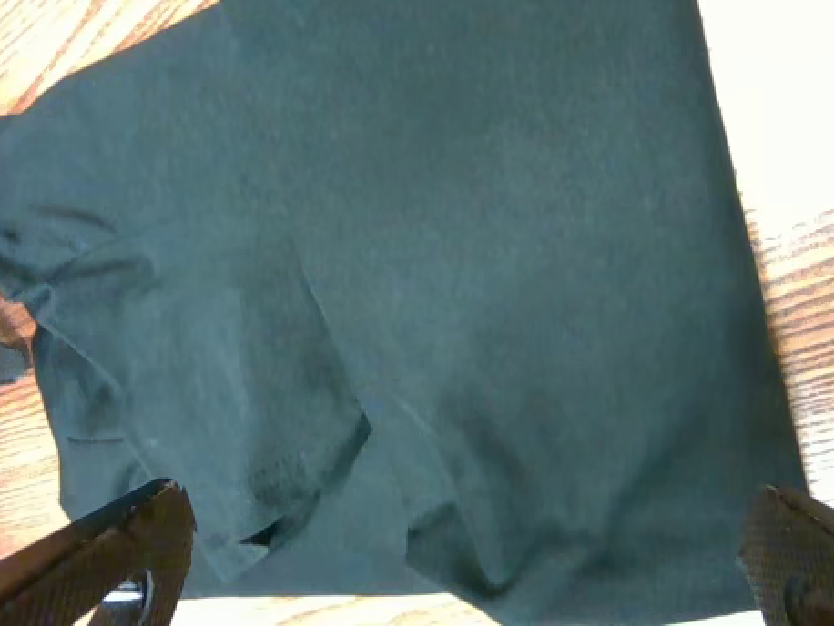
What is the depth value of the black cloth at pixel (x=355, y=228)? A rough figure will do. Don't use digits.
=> nine inches
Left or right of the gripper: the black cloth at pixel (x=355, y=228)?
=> left
